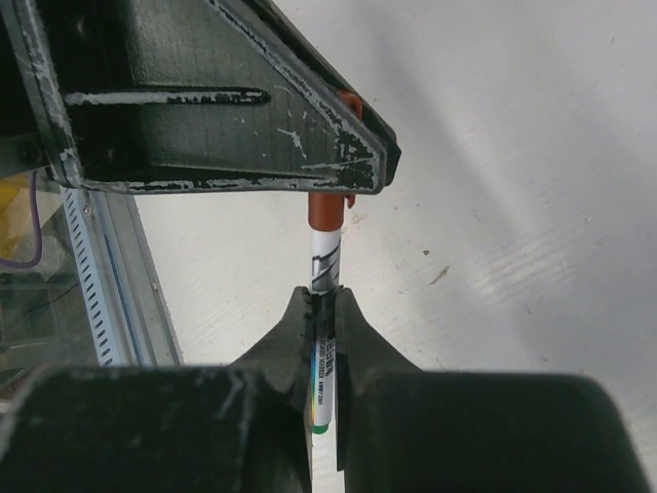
**Question:** I'd like the distance from the camera to point (132, 169). A rough figure will do.
**Answer:** Approx. 111 millimeters

**Question:** If you measured straight from point (362, 39) to point (480, 201) with a ruler, what would you get? A rough figure will do.
**Answer:** Approx. 145 millimeters

**Question:** What distance is point (150, 87) from the camera at? A rough figure will do.
**Answer:** Approx. 101 millimeters

**Question:** Give the depth of point (114, 275) relative to the camera. A rough figure will do.
**Answer:** Approx. 414 millimeters

